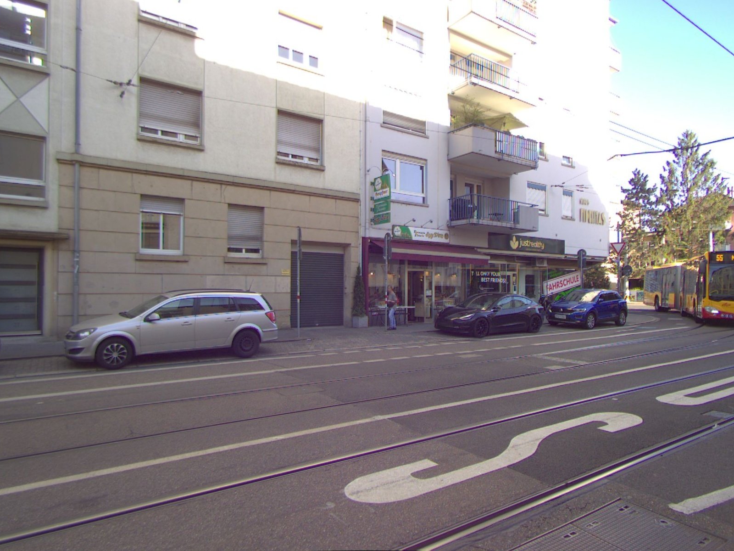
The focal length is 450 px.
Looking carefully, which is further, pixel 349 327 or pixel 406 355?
pixel 349 327

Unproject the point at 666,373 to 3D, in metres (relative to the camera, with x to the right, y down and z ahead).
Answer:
(5.23, 1.63, 7.82)

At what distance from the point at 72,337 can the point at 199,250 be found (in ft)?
17.1

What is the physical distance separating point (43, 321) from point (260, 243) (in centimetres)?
621

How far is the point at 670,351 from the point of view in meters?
10.1

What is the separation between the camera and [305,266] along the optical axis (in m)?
16.1

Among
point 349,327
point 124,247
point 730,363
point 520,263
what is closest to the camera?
point 730,363

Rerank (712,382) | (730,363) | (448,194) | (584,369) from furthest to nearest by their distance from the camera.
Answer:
(448,194) → (730,363) → (584,369) → (712,382)

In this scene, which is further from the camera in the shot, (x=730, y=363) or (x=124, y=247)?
(x=124, y=247)

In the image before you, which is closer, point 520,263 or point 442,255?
point 442,255

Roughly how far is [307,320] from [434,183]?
7.91 meters

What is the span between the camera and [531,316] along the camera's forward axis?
16.7 m

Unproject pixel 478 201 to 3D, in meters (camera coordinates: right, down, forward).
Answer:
(5.57, -3.52, 22.47)

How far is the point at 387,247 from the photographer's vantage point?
1538 centimetres

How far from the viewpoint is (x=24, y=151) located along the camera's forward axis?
14.0m

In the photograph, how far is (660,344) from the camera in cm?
1167

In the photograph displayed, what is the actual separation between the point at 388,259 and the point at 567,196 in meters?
12.2

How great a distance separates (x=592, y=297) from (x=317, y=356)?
1355 centimetres

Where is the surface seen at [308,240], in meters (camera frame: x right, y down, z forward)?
(-2.08, -1.19, 16.19)

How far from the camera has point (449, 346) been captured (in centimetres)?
1144

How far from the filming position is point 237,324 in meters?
10.5

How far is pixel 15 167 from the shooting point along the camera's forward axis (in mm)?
14119

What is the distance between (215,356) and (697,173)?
6192 centimetres
